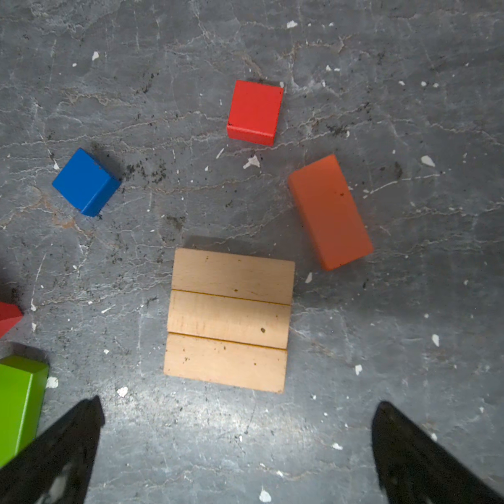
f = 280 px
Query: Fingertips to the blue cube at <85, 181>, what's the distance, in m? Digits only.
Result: 0.159
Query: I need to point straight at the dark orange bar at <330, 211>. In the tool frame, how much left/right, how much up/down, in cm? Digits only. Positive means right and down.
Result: [+5.8, -3.2]
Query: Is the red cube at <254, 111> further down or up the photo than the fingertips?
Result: up
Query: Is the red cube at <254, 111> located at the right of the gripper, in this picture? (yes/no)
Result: yes
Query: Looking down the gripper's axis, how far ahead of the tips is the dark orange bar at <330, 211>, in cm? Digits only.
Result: 9.9
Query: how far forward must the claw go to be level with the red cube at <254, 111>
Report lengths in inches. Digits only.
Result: 5.1
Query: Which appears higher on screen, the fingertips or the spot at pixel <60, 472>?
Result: the fingertips
